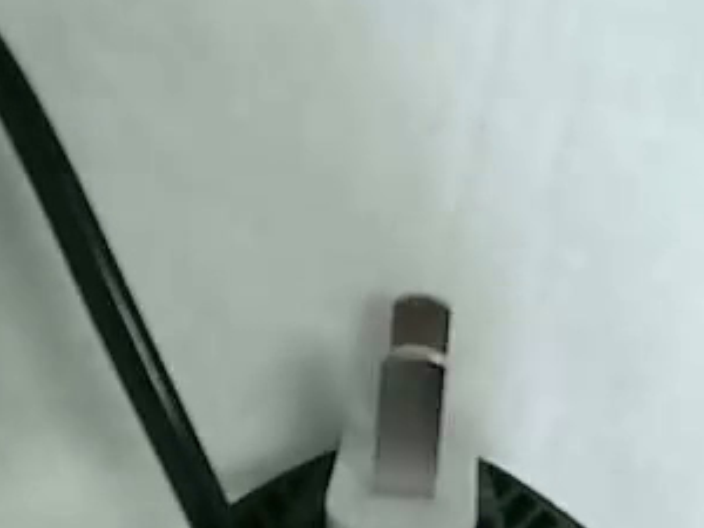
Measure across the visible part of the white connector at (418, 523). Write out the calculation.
Actual size: about 1.6 cm
Opposite edges: (327, 523), (475, 523)
Apparent size = 475 - 327 = 148 px
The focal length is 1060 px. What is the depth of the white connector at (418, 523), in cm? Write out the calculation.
Distance = focal length * actual size / apparent size = 1060 * 1.6 / 148 = 11.5 cm
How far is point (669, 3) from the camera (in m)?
0.111
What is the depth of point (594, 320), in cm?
12.3
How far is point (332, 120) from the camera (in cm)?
11.5
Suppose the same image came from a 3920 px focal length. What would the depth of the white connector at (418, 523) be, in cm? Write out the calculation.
Distance = focal length * actual size / apparent size = 3920 * 1.6 / 148 = 42.4 cm
